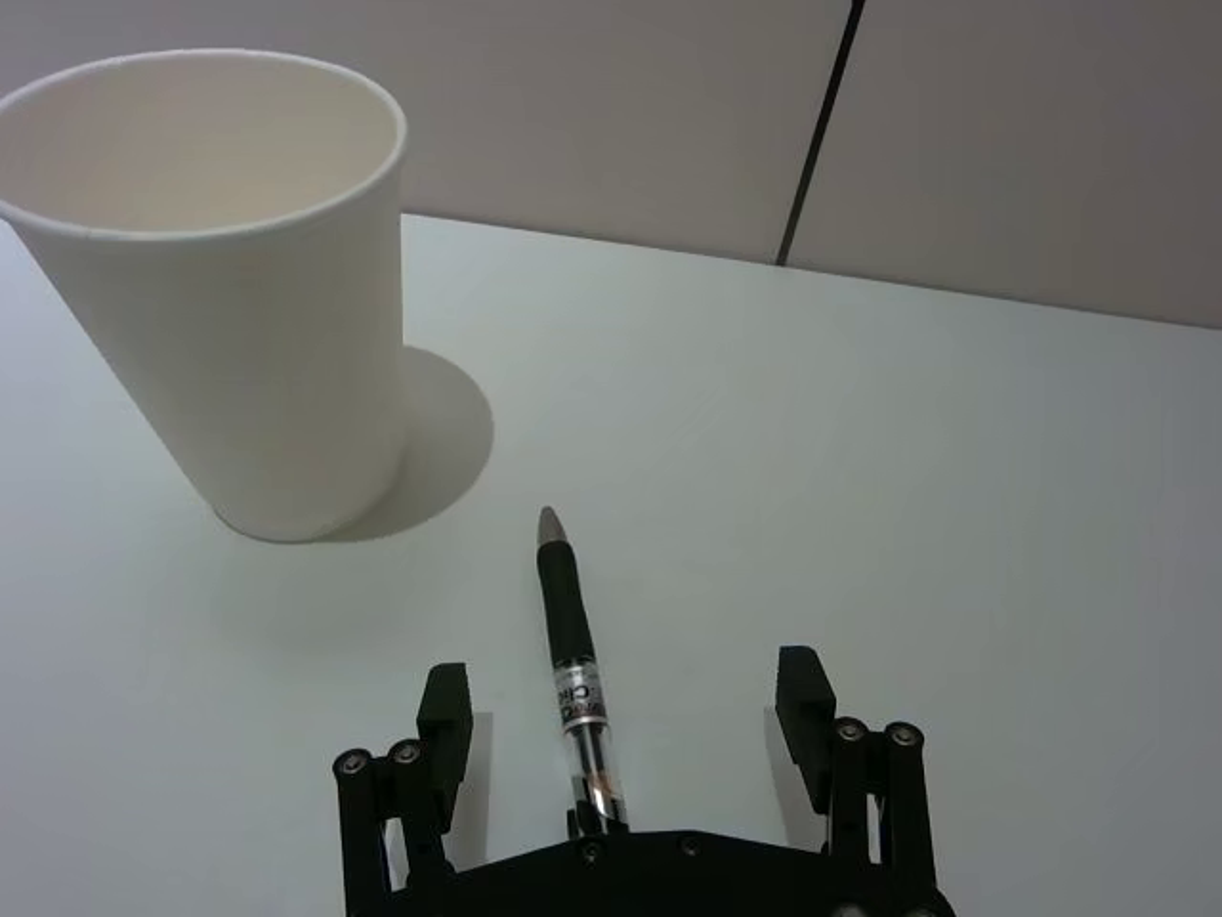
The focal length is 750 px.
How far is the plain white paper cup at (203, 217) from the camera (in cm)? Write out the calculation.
Physical span ~ 12.5 cm
Edges: (203, 50), (203, 497)
Span in pixels = 497 - 50 = 447 px
Distance = focal length * physical span / span in pixels = 750 * 12.5 / 447 = 21.0 cm
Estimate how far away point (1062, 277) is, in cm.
32.6
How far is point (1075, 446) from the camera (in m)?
0.295
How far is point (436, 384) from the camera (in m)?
0.285
